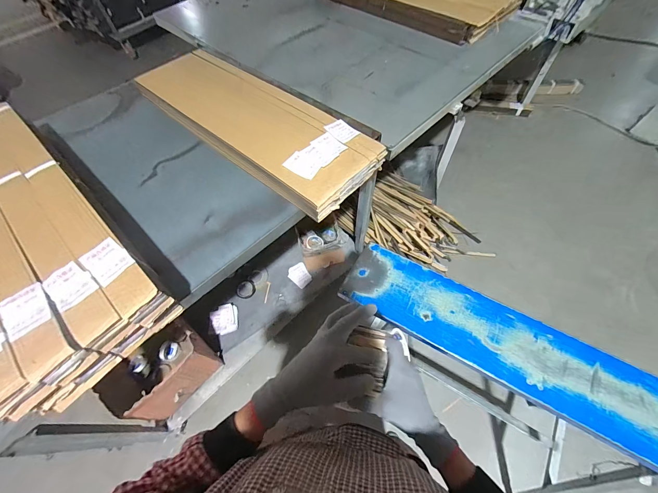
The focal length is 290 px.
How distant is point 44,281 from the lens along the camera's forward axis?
23.79 inches

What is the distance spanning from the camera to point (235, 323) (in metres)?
1.406

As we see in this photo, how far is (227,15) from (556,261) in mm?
2355

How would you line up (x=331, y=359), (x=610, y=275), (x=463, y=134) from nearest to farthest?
(x=331, y=359) → (x=610, y=275) → (x=463, y=134)

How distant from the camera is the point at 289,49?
4.720 ft

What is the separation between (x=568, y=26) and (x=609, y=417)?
161.1 cm

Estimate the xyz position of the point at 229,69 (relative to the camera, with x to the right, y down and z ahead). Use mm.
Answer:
(-371, -661, 1089)

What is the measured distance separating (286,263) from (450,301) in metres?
1.005

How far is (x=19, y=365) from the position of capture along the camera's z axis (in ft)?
1.715

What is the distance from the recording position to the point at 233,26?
1623mm

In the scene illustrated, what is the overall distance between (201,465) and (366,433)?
213 mm

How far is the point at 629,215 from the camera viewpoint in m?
1.665

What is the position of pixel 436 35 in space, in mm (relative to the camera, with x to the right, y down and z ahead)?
(502, -986, 1361)

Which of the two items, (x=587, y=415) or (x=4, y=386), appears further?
(x=587, y=415)

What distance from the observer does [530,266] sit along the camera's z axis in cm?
169.2

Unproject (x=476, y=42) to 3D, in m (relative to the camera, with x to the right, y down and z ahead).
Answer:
(0.653, -0.902, 1.289)

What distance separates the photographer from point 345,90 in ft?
3.874

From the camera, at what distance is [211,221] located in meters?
0.896

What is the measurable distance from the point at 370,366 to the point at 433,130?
1924 mm

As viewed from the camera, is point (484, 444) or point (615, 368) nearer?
point (615, 368)

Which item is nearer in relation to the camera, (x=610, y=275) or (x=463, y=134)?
(x=610, y=275)

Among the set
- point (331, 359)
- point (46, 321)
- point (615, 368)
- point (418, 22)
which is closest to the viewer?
point (331, 359)

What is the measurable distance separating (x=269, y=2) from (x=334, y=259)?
1516mm
